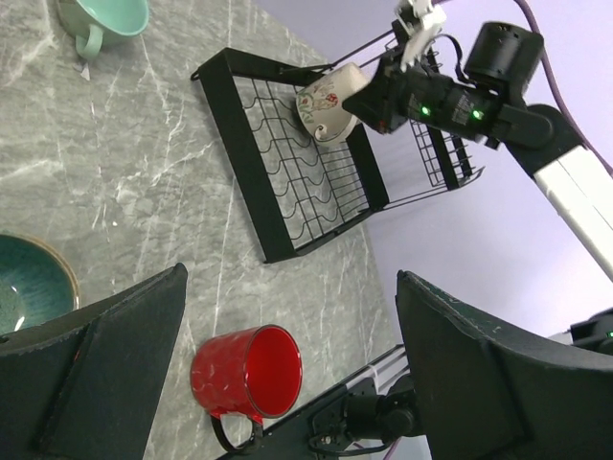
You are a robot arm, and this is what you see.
### 40 cm forward along the gripper axis — would that still leave it short of the mug seen at (x=97, y=23)?
nope

### Align with the mug seen at (x=97, y=23): left or right? Answer in a sentence.
Compared with the jaws, the mug seen at (x=97, y=23) is off to the left.

